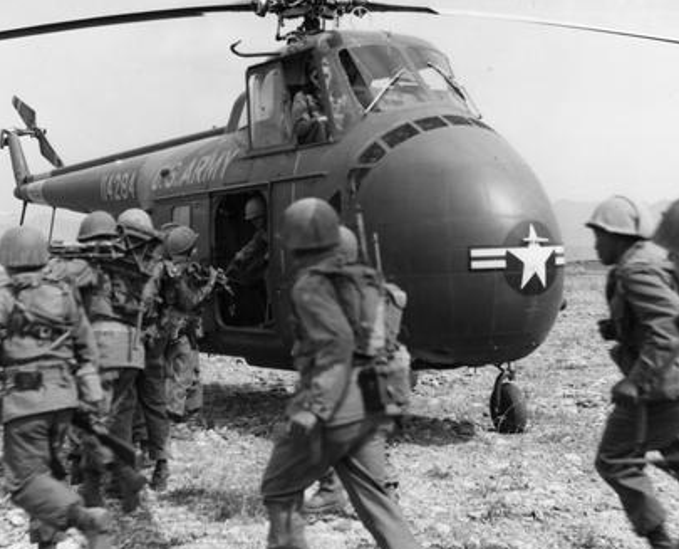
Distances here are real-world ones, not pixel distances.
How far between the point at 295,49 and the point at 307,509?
374 centimetres

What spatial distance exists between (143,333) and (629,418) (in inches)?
129

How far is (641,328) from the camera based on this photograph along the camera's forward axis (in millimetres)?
4314

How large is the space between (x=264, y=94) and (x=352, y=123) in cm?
126

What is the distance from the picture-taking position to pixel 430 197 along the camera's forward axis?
6.27 meters

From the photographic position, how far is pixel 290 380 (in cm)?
1096

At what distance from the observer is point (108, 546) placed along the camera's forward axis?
14.3 ft

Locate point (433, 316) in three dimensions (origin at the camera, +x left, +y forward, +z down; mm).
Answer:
(-648, 6292, 288)

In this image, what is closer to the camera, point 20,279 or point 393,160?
point 20,279

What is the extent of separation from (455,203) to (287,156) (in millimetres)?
1743

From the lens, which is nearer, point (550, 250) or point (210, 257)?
point (550, 250)

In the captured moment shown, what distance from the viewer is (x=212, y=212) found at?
27.1ft

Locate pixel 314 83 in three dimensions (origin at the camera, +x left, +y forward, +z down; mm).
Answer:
(206, 7362, -1565)

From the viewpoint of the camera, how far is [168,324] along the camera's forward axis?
6627 millimetres

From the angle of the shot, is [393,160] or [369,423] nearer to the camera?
[369,423]

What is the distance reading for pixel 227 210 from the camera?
27.7 feet

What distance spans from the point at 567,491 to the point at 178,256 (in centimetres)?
356

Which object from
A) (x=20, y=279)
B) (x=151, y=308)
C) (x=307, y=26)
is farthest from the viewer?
(x=307, y=26)

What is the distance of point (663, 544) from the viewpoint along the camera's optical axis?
436cm

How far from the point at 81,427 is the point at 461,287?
2671 mm

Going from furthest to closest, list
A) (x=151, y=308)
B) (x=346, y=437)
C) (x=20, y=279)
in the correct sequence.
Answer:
(x=151, y=308) > (x=20, y=279) > (x=346, y=437)

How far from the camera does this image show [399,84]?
721 centimetres

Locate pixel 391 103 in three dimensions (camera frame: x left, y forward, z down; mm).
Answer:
(-409, 7092, -1347)
